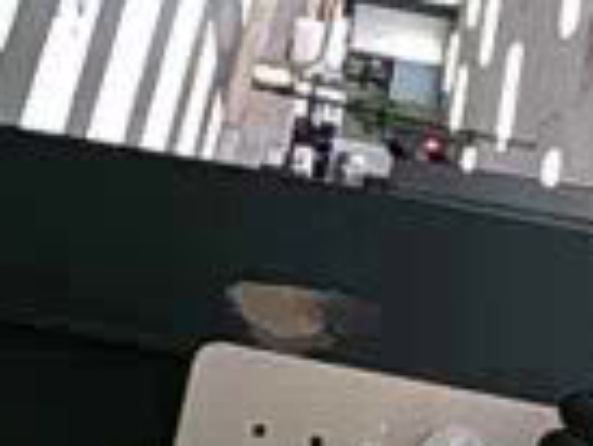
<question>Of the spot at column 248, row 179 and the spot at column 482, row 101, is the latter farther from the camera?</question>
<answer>yes</answer>
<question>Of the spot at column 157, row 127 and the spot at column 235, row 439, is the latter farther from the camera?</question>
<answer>no</answer>
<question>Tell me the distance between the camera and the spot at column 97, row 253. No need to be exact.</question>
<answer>52 centimeters</answer>
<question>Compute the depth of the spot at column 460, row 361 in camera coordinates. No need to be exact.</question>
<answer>50 centimeters</answer>
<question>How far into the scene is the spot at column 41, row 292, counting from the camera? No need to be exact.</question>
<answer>51 centimeters</answer>
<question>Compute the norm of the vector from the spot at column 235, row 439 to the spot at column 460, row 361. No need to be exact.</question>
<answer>13 centimeters</answer>
